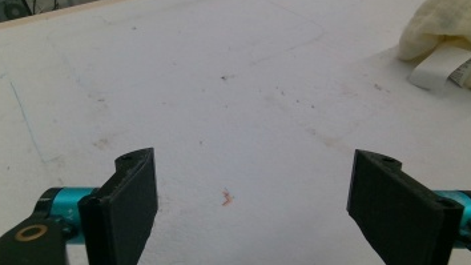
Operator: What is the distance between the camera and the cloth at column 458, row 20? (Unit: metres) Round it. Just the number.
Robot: 0.26
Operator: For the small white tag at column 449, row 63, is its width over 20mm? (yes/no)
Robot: Yes
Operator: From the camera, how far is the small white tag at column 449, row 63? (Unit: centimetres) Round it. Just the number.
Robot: 27
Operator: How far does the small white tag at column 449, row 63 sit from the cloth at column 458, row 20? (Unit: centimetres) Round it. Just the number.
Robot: 4
